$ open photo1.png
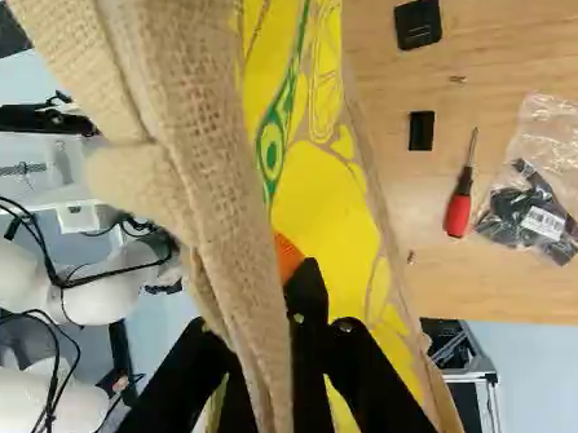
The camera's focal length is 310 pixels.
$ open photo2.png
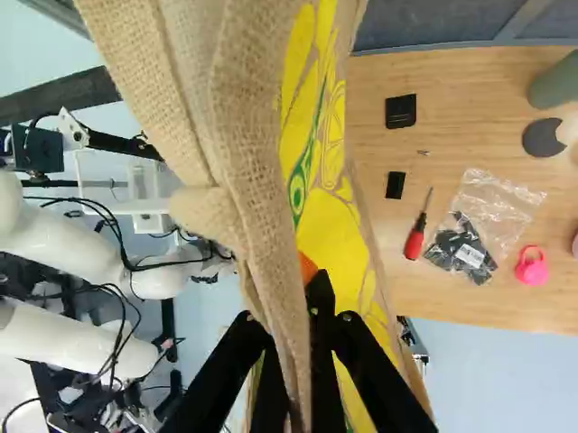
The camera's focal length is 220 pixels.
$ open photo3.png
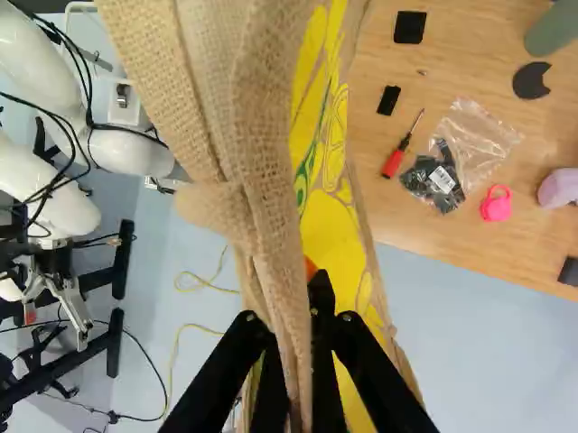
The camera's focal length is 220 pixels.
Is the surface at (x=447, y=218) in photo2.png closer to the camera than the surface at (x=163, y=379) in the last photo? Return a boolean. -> True
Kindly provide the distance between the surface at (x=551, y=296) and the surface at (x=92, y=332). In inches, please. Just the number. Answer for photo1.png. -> 78.6
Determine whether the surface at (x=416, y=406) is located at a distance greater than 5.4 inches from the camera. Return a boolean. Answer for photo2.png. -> False
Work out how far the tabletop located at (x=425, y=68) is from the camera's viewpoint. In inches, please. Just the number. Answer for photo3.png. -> 18.8
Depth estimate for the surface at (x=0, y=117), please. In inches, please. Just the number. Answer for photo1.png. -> 11.0
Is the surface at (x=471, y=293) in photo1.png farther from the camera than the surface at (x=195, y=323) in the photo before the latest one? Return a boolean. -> False
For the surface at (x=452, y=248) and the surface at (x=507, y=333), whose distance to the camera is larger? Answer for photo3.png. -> surface at (x=507, y=333)
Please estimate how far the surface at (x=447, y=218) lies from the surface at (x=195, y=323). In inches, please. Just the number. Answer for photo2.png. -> 67.4
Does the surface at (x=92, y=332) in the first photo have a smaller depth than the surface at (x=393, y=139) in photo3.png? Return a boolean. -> False
